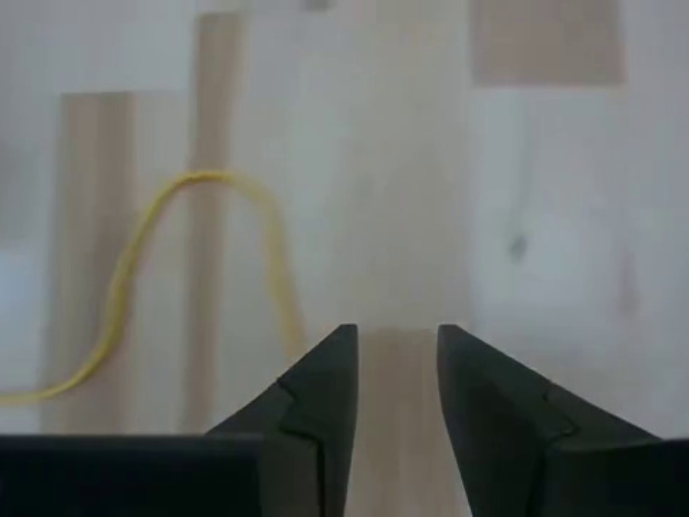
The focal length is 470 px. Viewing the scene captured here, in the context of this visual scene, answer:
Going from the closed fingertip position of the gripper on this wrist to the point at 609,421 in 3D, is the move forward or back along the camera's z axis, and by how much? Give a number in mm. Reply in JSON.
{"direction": "back", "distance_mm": 47}

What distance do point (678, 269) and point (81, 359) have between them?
0.590 ft

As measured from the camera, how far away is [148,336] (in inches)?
5.56

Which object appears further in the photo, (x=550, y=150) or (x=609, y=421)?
(x=550, y=150)

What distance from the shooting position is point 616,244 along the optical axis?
0.442 ft

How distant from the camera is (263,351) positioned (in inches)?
5.45

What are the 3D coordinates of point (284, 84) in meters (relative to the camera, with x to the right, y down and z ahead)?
(-0.019, -0.054, 0.146)

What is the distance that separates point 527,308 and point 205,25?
0.133 metres

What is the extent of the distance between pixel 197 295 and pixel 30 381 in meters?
0.057

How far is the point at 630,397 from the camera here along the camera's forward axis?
130 mm

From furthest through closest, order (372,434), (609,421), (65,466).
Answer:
(372,434)
(609,421)
(65,466)

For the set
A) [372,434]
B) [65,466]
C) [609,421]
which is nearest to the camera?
[65,466]

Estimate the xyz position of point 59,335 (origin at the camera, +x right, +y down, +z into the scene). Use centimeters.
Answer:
(-8.7, 2.3, 14.3)

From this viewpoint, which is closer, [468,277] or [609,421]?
[609,421]

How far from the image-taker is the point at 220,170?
14.5cm

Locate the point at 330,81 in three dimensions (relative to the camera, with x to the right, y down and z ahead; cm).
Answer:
(-0.4, -5.5, 14.5)

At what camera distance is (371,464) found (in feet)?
0.437

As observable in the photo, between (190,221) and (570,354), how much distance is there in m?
0.120

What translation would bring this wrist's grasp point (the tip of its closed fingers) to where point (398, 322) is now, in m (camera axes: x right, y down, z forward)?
(0.003, -0.001, 0.028)

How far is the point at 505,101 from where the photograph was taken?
141 millimetres

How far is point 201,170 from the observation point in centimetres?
14.5

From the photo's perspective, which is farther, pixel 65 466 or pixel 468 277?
pixel 468 277

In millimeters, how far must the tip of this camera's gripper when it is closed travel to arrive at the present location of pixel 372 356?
30

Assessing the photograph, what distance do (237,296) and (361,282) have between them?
3.7 cm

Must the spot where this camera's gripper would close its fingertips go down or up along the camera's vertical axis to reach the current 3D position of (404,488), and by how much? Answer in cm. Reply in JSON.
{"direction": "down", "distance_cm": 4.7}

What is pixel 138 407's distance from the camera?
0.139 metres
